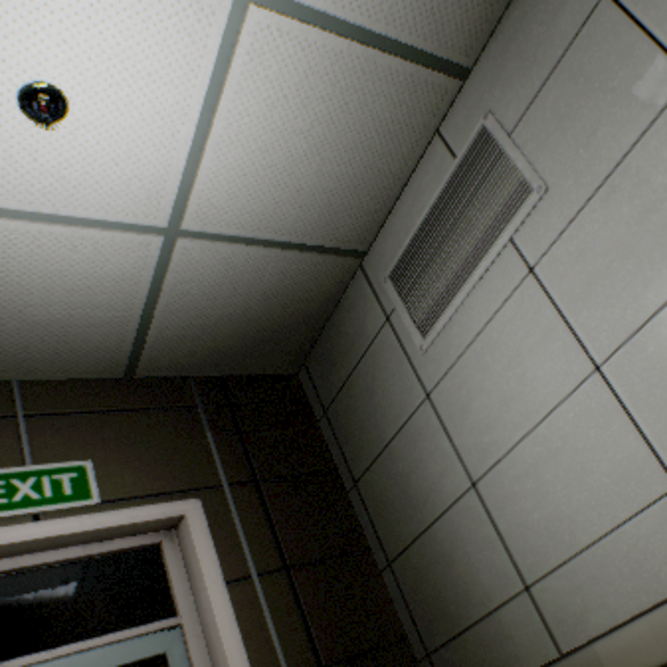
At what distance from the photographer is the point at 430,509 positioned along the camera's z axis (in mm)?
2898

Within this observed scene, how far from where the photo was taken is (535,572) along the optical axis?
92.1 inches

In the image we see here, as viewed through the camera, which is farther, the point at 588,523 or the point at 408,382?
the point at 408,382

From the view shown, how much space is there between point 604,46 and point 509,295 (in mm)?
914

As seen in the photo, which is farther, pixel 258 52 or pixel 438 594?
pixel 438 594

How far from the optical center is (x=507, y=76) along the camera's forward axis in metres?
2.56

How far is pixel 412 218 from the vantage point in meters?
3.05

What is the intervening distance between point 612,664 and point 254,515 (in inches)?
72.3

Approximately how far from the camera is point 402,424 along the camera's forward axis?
309cm

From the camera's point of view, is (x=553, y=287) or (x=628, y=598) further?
(x=553, y=287)

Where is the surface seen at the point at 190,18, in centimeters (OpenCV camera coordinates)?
(-43, -98, 223)

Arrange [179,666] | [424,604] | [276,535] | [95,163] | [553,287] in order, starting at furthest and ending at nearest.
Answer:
[276,535] → [424,604] → [179,666] → [95,163] → [553,287]

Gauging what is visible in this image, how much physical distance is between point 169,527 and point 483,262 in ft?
6.32

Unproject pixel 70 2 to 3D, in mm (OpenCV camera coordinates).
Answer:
(-741, -942, 2101)

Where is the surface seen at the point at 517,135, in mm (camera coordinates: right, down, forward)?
(732, -759, 2499)

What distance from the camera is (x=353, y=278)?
11.4 feet

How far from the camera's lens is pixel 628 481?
6.58ft

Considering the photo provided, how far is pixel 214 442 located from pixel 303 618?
103 centimetres

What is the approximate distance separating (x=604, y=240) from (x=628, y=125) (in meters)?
0.37

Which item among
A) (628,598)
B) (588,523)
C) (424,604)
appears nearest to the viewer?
(628,598)

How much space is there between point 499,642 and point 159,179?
2.32 m

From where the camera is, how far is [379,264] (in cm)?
328

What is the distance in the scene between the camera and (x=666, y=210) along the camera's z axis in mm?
1943
